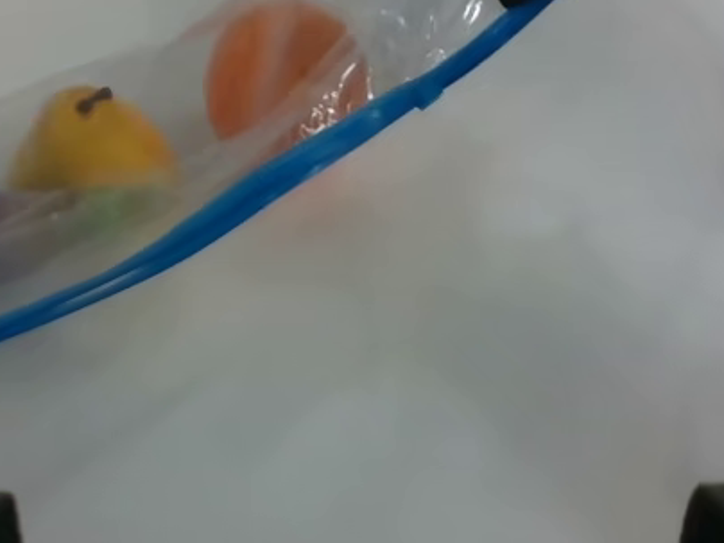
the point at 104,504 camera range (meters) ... 0.394
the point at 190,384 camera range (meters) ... 0.427
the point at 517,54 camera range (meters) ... 0.555
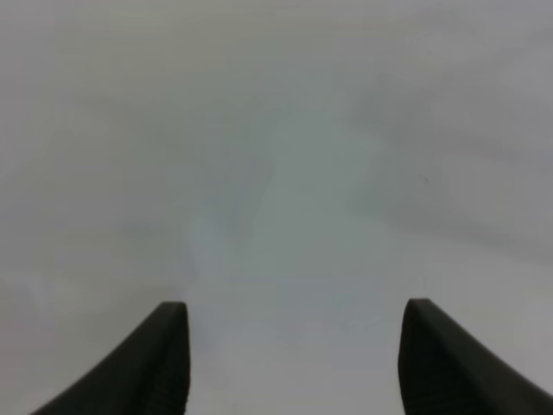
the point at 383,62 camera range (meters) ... 0.182
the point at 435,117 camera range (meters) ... 0.178
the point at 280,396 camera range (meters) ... 0.154
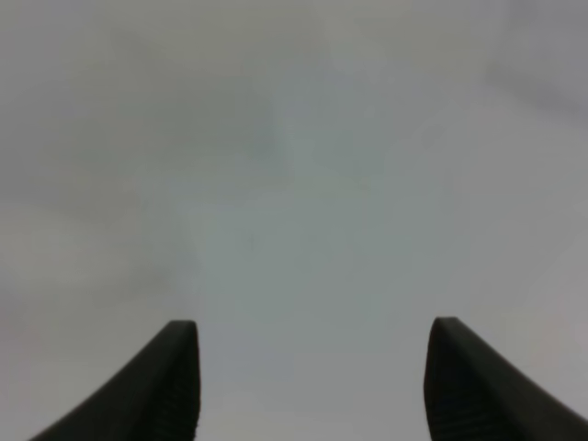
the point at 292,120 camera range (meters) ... 0.168
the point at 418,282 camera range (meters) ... 0.166
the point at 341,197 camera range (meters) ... 0.167
